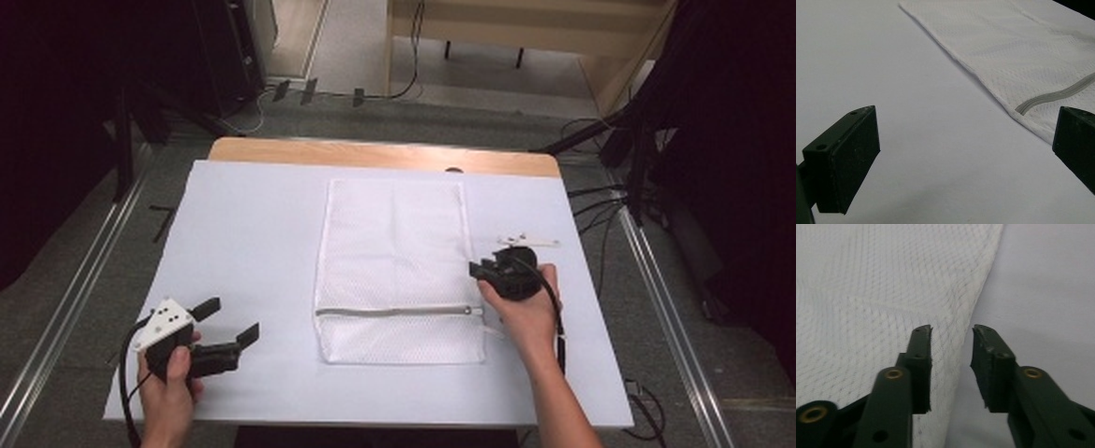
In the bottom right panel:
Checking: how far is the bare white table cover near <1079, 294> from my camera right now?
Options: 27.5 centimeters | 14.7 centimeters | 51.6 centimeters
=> 14.7 centimeters
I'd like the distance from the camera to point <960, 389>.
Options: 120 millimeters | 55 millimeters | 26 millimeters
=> 120 millimeters
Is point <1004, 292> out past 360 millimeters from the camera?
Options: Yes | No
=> No
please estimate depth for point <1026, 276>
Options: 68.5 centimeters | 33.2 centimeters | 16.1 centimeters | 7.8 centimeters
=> 16.1 centimeters
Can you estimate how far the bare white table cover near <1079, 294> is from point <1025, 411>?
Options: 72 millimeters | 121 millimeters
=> 121 millimeters
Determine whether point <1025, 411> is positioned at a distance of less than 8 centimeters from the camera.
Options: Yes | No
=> Yes
